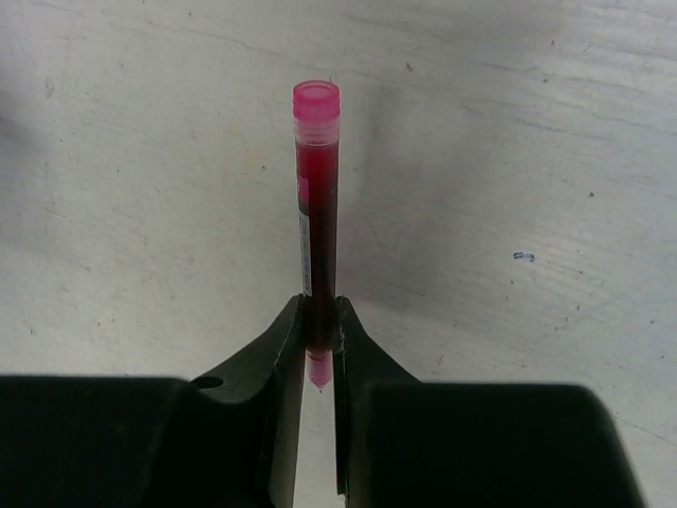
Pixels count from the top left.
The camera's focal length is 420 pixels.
camera to the surface at [358, 231] distance pls
Measure in millimetres. Format: JSON
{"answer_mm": 153}
How far is it from the surface at [358, 231] over to the surface at [161, 65]? Measure in millimetres. Format: JSON
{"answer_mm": 93}
Find the distance between the surface at [161, 65] and the camera. Measure in millimetres. Format: JSON
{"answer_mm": 148}
Find the distance between the surface at [587, 96] and the camera. Measure in millimetres. Format: JSON
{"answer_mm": 115}
